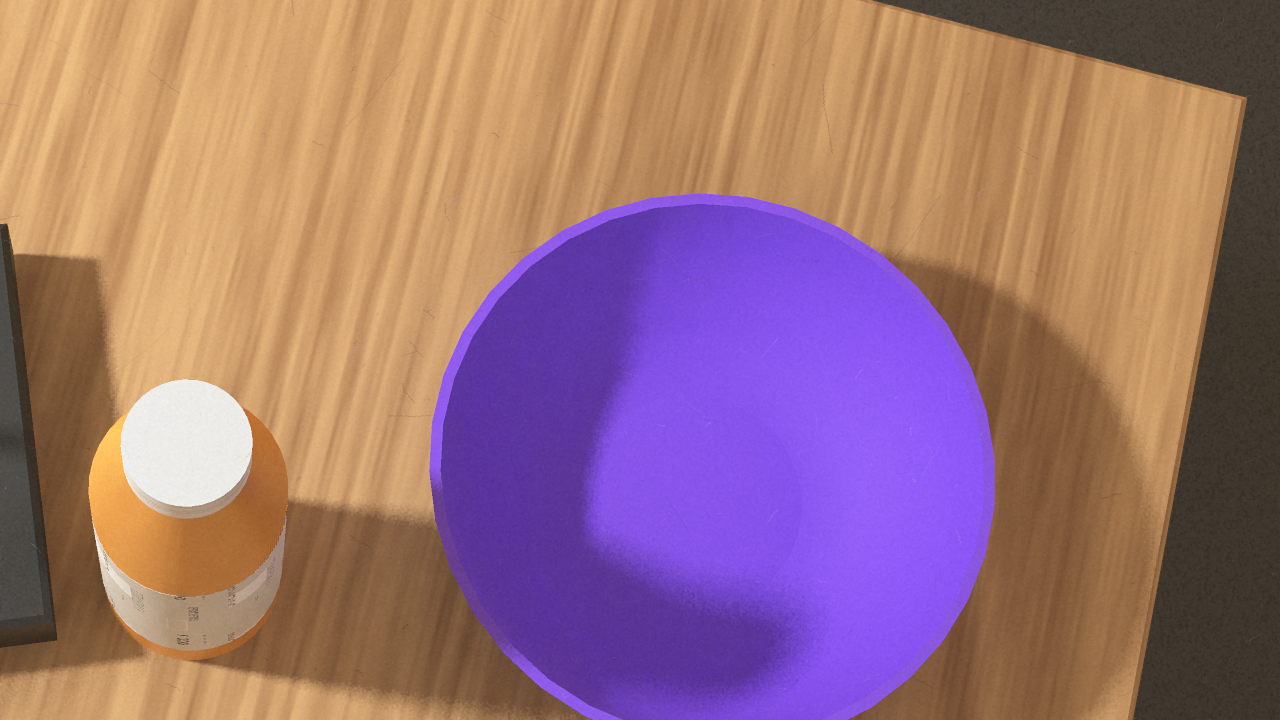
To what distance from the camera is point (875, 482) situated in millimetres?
917

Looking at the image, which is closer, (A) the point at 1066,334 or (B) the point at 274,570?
(B) the point at 274,570

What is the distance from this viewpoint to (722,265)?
91.4 cm

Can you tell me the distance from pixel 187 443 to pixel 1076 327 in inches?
11.86

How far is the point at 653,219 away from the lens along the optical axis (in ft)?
2.944

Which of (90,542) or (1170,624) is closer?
(90,542)

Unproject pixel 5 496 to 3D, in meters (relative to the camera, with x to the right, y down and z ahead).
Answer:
(-0.167, 0.036, 0.869)

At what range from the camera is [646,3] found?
959 mm

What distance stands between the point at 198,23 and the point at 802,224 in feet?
0.608

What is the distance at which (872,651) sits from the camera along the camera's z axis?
0.888 meters

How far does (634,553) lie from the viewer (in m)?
0.911

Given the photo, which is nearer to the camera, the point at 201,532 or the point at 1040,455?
the point at 201,532

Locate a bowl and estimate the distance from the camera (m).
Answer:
(712, 466), 0.921 m

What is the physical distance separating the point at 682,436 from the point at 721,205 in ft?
0.228

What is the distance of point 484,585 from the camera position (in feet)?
2.866

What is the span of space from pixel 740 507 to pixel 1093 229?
136mm

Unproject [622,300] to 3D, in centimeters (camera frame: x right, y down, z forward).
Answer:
(-0.5, -1.7, 91.5)

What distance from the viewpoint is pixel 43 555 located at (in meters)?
0.867
